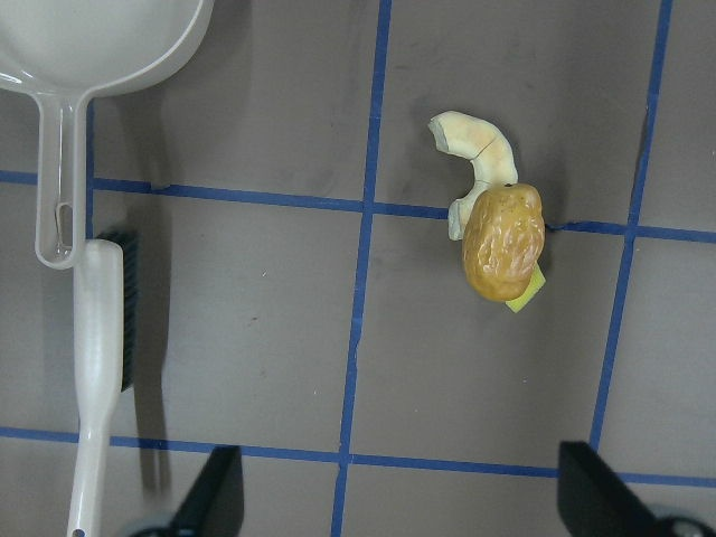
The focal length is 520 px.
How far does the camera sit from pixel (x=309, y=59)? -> 43.3 cm
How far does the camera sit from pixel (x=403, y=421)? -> 48.6 cm
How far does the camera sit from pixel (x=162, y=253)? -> 45.6 cm
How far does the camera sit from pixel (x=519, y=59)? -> 43.6 cm
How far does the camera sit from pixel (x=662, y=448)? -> 49.6 cm
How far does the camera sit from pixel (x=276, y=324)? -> 46.8 cm
